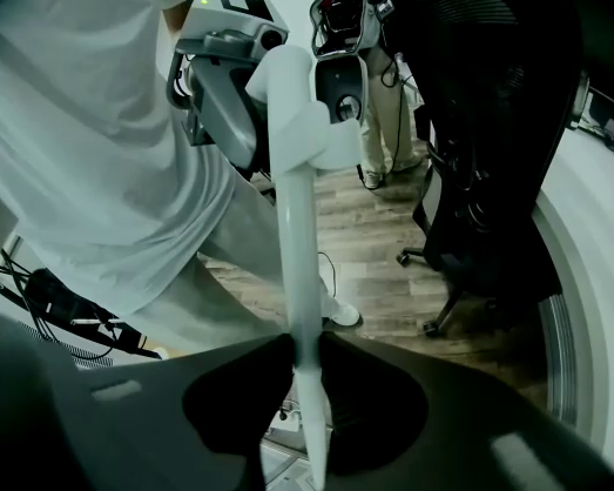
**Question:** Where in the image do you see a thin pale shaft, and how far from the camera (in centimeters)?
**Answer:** (298, 239), 8.8 cm

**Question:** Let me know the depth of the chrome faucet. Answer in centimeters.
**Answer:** Not in the image.

